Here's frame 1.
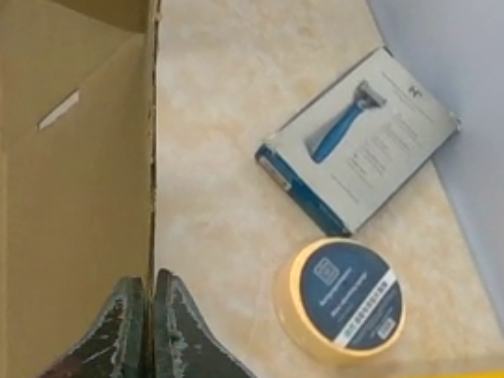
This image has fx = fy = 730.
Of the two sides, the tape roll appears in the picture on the right.
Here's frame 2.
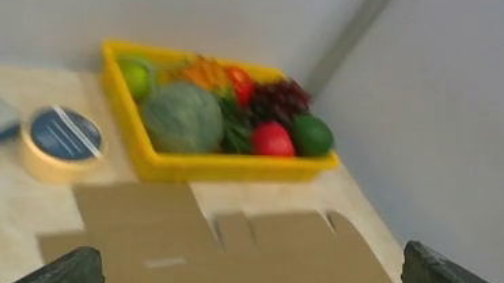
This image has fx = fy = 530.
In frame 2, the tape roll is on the left.
